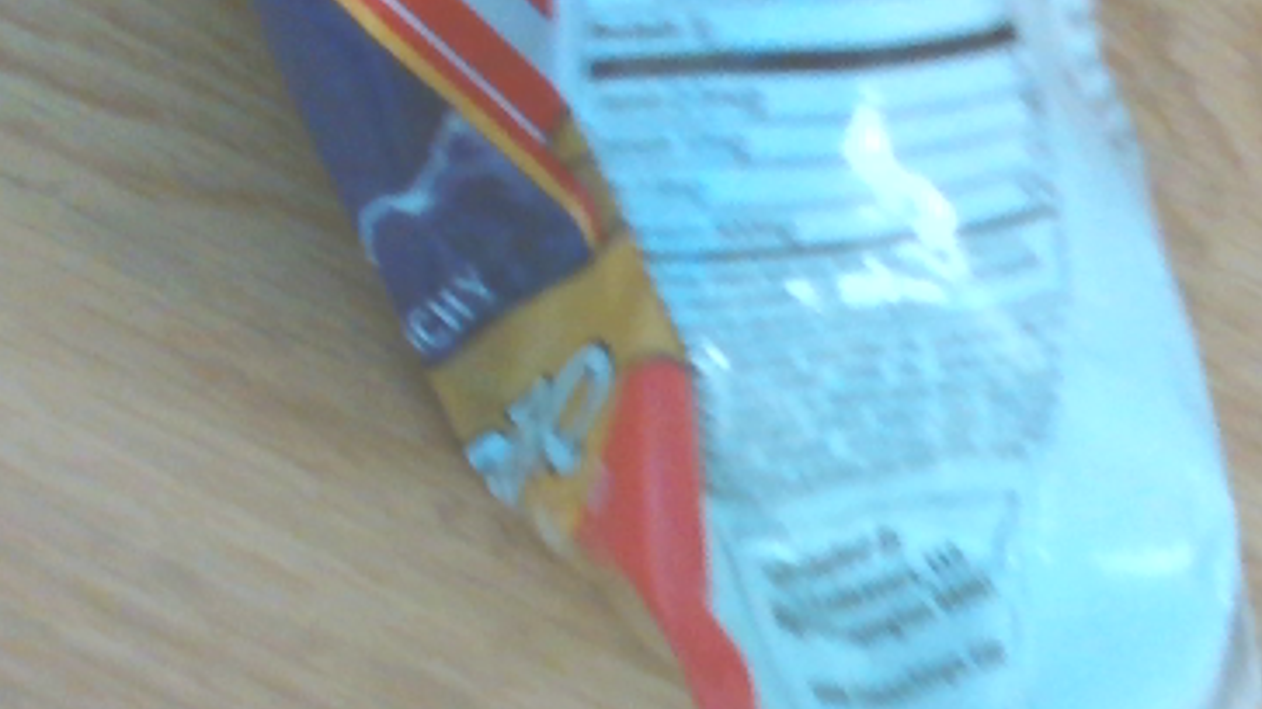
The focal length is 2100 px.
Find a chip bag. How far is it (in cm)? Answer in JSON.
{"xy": [829, 425], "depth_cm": 20.5}
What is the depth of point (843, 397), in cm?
20.5
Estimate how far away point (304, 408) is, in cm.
23.6
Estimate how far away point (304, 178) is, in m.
0.240
